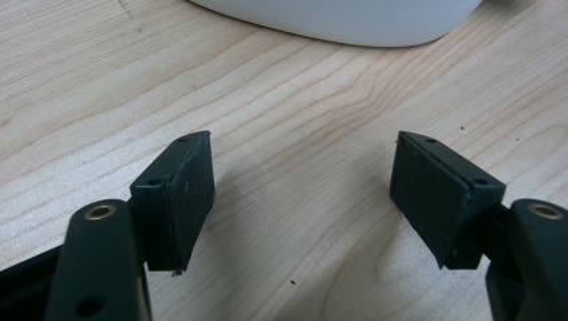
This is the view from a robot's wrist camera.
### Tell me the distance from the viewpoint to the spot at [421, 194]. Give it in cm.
8.1cm.

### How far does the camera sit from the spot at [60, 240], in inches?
3.8in.

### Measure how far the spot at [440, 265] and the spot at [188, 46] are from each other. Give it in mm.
131mm.

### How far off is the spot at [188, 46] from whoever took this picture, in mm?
134mm.

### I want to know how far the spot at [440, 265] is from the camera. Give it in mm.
74mm.

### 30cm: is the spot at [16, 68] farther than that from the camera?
No.

